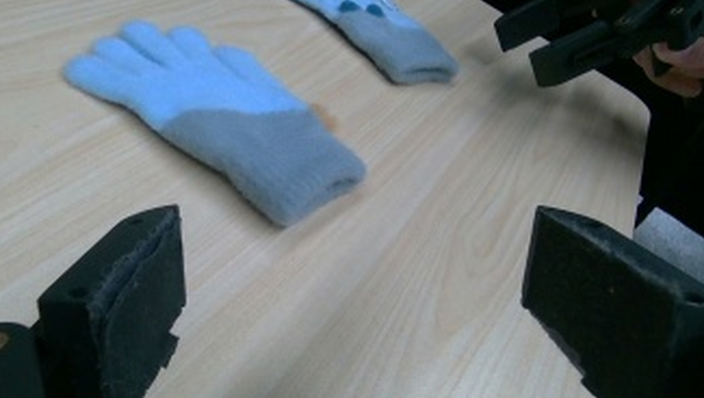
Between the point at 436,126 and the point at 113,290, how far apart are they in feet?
0.768

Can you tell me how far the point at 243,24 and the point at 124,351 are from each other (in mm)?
242

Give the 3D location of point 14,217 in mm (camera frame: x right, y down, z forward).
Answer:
(-112, 6, 147)

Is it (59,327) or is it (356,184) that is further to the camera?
(356,184)

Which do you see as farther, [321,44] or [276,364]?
[321,44]

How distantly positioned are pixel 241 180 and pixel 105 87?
76mm

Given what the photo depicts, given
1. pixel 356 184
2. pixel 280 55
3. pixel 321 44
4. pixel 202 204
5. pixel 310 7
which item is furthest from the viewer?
pixel 310 7

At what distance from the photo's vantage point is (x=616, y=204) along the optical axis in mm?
293

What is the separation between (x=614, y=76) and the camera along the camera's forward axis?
0.455 metres

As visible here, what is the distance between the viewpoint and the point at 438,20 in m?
0.381

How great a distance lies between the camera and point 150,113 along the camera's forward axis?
7.38 inches

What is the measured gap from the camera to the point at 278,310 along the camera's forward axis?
162 millimetres

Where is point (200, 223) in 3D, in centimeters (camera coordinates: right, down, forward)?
(-5.7, 0.9, 17.3)

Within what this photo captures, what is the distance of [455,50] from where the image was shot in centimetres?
35.6

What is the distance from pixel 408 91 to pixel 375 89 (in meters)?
0.023

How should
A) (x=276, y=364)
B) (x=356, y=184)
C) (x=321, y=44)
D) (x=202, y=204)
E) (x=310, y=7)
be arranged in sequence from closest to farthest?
(x=276, y=364) < (x=202, y=204) < (x=356, y=184) < (x=321, y=44) < (x=310, y=7)

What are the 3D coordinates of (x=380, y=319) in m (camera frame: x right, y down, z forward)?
(0.010, 0.045, 0.175)

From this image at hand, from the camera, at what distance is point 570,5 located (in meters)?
0.322

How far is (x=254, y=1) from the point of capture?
0.296 metres

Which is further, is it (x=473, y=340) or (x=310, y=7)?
(x=310, y=7)

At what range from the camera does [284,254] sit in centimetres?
17.9

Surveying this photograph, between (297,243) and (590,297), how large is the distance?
120 mm
